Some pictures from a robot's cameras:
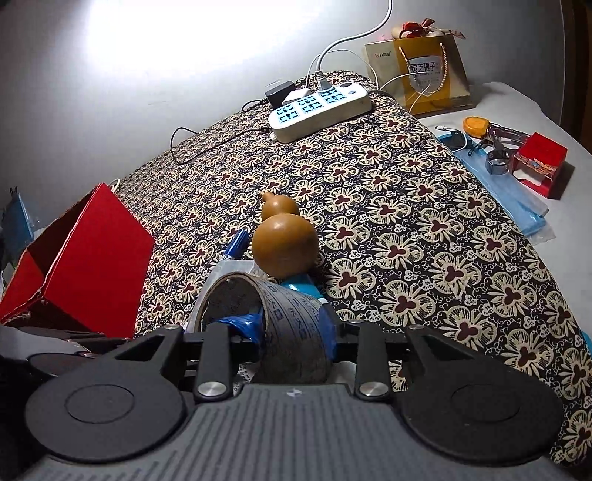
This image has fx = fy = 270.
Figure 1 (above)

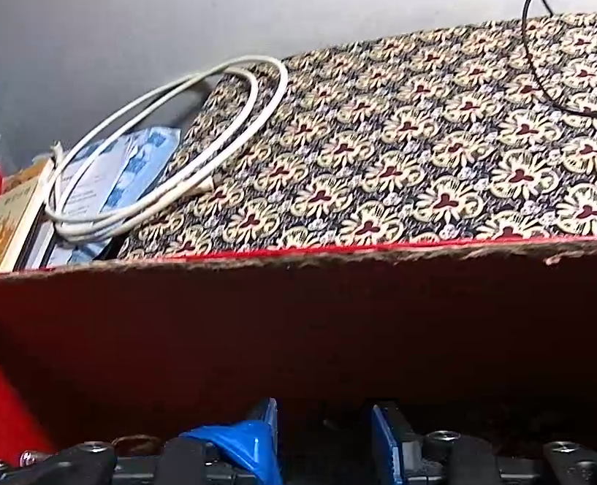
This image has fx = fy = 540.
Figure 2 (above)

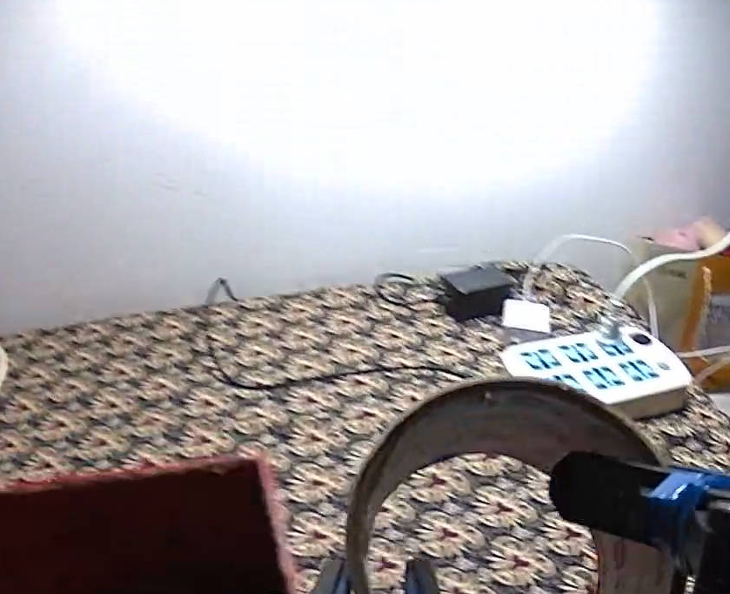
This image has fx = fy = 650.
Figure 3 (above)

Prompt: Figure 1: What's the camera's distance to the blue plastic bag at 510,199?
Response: The estimated depth of the blue plastic bag at 510,199 from the camera is 33.4 cm.

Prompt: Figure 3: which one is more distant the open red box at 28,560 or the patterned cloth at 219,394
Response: Between the open red box at 28,560 and the patterned cloth at 219,394, the more distant from the lens is the patterned cloth.

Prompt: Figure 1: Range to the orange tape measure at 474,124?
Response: From where the picture was taken, the orange tape measure at 474,124 is about 44.6 cm away.

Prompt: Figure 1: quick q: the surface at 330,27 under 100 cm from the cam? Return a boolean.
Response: True

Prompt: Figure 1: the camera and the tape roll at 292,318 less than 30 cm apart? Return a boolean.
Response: True

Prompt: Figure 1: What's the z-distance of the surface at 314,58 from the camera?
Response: Relative to the camera, the surface at 314,58 sits at a depth of 55.8 cm.

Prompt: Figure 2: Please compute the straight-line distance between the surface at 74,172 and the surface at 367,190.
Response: The direct distance between the surface at 74,172 and the surface at 367,190 works out to 35.9 cm.

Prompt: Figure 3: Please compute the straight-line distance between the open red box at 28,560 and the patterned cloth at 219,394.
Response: A string stretched from the open red box at 28,560 to the patterned cloth at 219,394 would measure 26.5 cm.

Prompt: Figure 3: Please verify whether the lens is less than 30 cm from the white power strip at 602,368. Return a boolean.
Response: False

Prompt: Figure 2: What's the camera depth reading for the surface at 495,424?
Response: The surface at 495,424 has a depth from the camera of 17.3 cm.

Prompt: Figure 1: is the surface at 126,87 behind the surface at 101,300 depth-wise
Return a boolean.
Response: True

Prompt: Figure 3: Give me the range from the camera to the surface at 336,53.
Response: The surface at 336,53 appears at a camera distance of 60.6 cm.

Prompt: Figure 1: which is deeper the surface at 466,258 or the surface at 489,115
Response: Between the surface at 489,115 and the surface at 466,258, the one that lies farther from the camera is the surface at 489,115.

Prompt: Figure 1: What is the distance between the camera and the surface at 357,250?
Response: The surface at 357,250 lies at roughly 24.2 cm from the camera.

